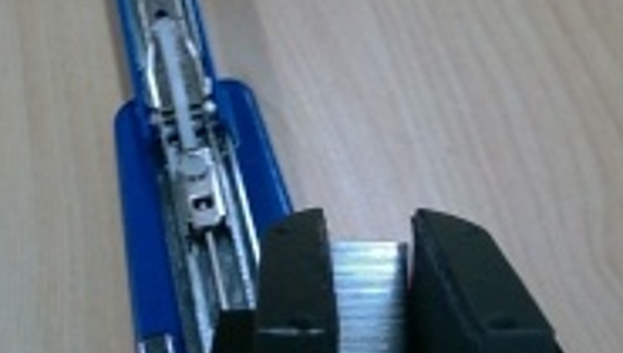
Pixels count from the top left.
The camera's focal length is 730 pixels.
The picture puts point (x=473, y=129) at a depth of 25 cm.
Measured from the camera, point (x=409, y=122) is 26 cm away.
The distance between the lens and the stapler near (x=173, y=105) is 22 cm.
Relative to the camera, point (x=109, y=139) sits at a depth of 25 cm.
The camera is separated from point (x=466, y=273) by 8 cm.
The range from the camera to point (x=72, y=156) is 25 cm.
